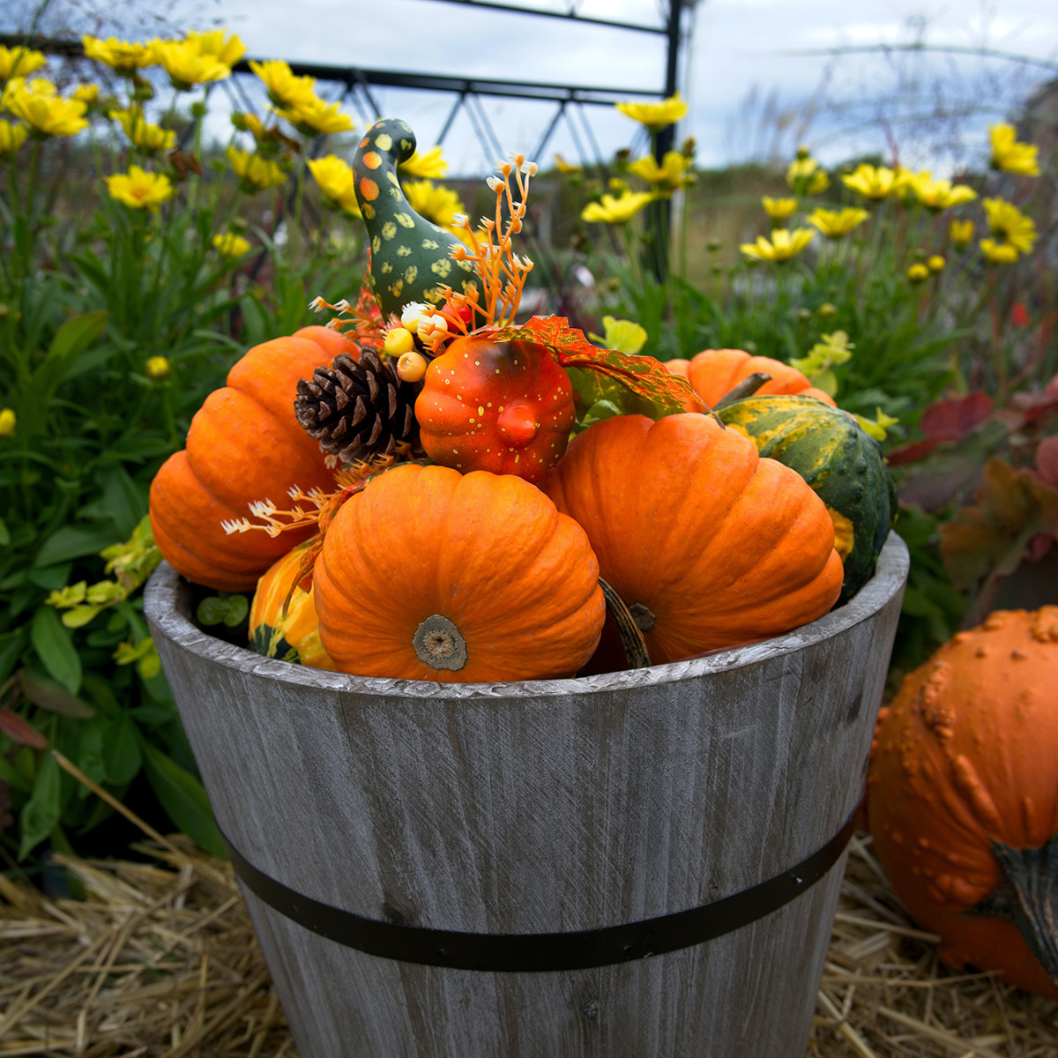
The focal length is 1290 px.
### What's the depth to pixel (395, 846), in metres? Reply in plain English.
Pixel (395, 846) appears at a camera distance of 0.574 metres.

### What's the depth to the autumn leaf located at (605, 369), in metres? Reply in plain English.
The autumn leaf located at (605, 369) appears at a camera distance of 0.592 metres.

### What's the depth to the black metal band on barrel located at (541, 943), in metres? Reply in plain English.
The black metal band on barrel located at (541, 943) appears at a camera distance of 0.588 metres.

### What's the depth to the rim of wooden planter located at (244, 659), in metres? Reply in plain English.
The rim of wooden planter located at (244, 659) appears at a camera distance of 0.573 metres.

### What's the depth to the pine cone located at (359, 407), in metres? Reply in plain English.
The pine cone located at (359, 407) appears at a camera distance of 0.587 metres.

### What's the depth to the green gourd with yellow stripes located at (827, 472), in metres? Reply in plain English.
The green gourd with yellow stripes located at (827, 472) appears at a camera distance of 0.655 metres.

